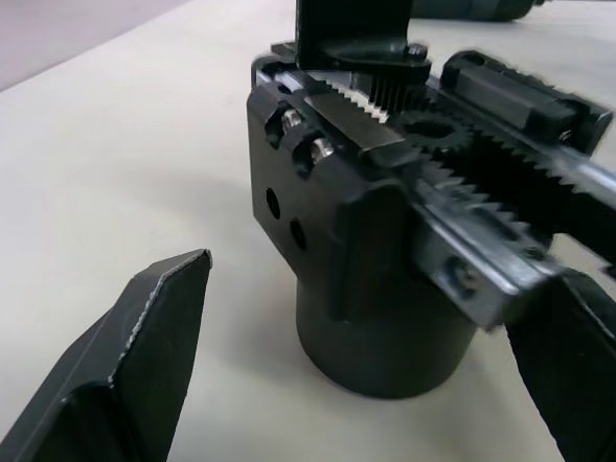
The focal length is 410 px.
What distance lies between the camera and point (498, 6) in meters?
0.352

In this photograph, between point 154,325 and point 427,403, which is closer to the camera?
point 154,325

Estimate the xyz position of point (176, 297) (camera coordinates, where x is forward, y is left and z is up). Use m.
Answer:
(0.077, 0.024, -0.012)

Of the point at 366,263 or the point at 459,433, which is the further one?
the point at 459,433

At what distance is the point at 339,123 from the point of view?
0.074m

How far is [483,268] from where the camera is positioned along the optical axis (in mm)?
60

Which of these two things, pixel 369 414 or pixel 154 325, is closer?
pixel 154 325

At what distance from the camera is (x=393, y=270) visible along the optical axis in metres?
0.073

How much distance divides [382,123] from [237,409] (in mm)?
76

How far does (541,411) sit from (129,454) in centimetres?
7.4

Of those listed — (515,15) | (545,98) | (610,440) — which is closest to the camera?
(610,440)

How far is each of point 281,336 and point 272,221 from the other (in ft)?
0.127

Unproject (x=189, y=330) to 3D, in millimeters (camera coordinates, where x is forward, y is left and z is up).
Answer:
(85, 24, -21)

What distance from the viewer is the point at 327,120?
7.5 centimetres

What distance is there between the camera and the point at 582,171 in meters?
0.074

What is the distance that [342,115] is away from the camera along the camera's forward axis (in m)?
0.077

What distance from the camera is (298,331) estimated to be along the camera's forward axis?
0.118m

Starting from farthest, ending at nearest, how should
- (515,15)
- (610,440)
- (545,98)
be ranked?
(515,15) → (545,98) → (610,440)

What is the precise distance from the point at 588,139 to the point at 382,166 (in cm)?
4.8

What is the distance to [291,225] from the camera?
3.38 inches

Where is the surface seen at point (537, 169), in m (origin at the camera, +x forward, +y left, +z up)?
(0.075, -0.043, 0.011)

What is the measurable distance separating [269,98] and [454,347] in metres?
0.073

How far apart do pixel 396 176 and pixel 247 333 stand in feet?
0.241
